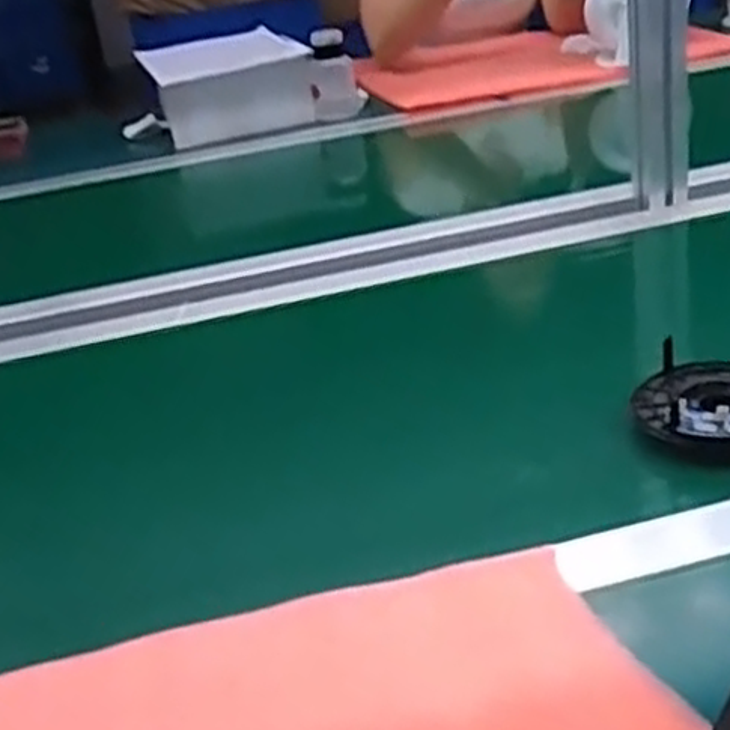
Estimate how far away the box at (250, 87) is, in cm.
146.5
